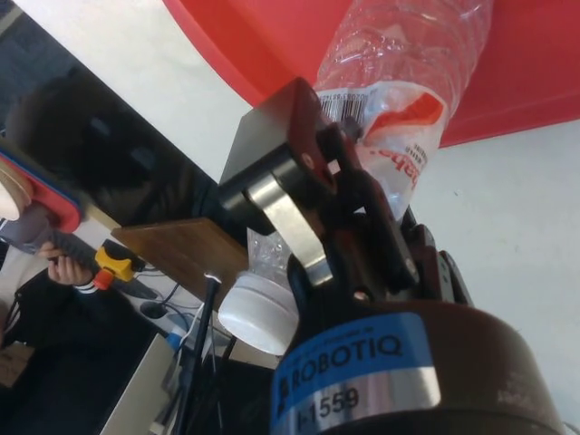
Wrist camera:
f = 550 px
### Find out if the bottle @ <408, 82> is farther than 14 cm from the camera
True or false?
True.

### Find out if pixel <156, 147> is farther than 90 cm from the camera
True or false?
True.

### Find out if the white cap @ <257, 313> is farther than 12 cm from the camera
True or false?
True.

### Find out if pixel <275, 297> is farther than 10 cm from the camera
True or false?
True.

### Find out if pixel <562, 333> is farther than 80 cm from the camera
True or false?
False.

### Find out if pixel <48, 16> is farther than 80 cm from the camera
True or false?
False.

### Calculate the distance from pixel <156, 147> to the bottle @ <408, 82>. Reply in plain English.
Between pixel <156, 147> and the bottle @ <408, 82>, the distance is 164.5 cm.

